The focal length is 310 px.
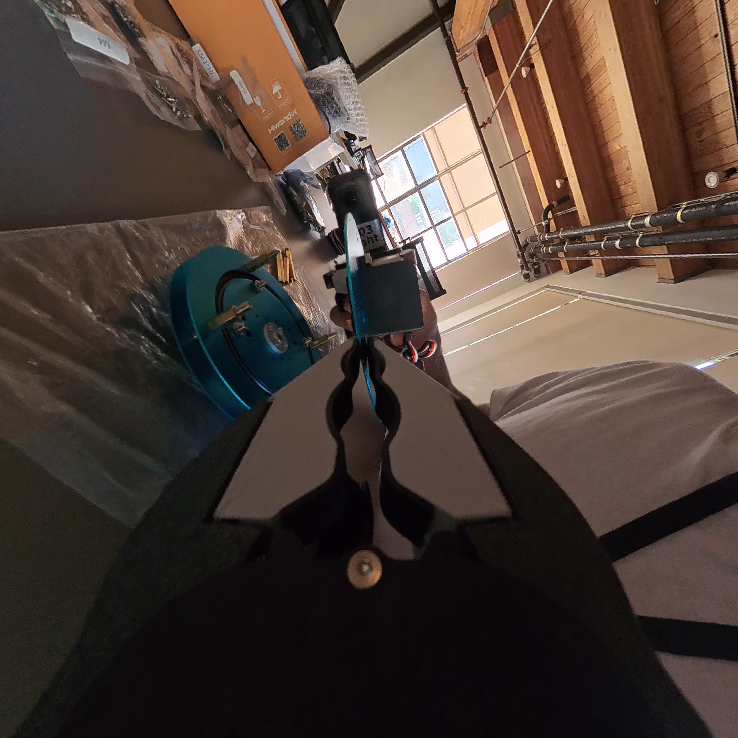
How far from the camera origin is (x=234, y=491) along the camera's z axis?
6.8 centimetres

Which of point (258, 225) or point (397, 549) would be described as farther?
point (258, 225)

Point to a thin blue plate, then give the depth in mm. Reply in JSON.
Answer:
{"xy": [353, 279], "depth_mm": 140}

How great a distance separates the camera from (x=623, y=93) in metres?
2.825

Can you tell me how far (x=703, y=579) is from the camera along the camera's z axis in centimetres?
18.3

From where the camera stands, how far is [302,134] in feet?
1.243

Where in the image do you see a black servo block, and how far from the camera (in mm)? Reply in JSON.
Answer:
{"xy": [389, 297], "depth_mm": 158}

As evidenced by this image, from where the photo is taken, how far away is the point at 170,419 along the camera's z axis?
13.5cm

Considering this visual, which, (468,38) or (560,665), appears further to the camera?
(468,38)

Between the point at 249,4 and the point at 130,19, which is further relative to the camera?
the point at 249,4

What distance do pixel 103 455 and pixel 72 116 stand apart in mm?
169

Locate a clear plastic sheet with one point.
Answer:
(80, 319)

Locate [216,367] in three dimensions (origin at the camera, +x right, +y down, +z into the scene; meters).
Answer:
(-0.069, -0.001, 0.141)

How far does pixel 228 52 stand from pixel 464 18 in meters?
6.096

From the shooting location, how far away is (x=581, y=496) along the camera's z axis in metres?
0.241

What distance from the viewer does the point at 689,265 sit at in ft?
9.972

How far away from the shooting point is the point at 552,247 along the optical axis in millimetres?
4805

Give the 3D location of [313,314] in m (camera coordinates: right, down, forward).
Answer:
(-0.062, -0.061, 0.345)

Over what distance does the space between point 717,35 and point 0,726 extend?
4182 millimetres

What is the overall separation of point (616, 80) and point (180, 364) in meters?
4.463
